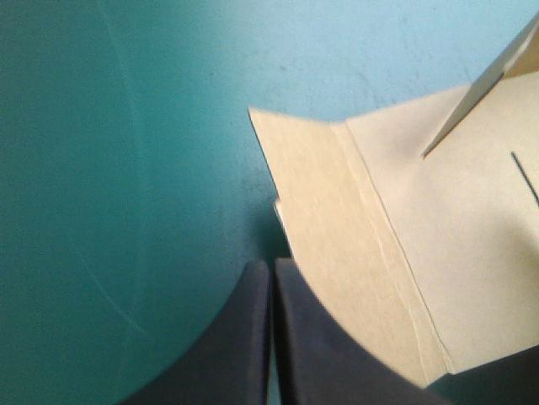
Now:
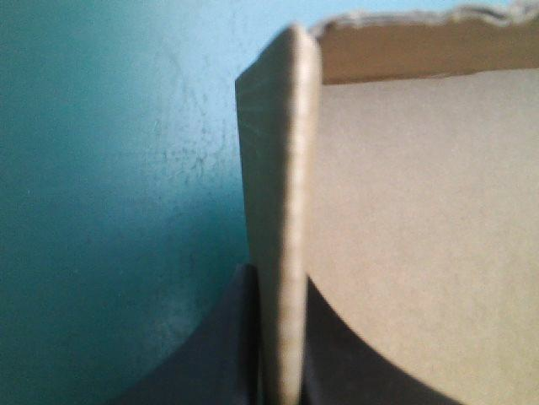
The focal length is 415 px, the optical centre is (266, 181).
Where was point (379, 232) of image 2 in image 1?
out of view
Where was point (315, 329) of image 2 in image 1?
on the gripper
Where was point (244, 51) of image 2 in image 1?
[420, 61]
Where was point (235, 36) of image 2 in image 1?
[409, 50]
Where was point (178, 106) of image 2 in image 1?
[372, 112]
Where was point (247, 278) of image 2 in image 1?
on the gripper
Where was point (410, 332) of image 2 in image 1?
out of view
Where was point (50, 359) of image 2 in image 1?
hidden
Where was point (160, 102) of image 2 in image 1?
[356, 111]
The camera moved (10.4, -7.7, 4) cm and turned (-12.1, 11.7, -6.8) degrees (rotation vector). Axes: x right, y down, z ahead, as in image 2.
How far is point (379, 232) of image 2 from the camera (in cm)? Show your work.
Same point in image 1: out of view, so can't triangulate
Depth ≈ 16.8 cm
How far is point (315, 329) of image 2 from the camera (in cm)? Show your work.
Same point in image 1: it moves with the camera, so can't triangulate
Depth ≈ 8.1 cm
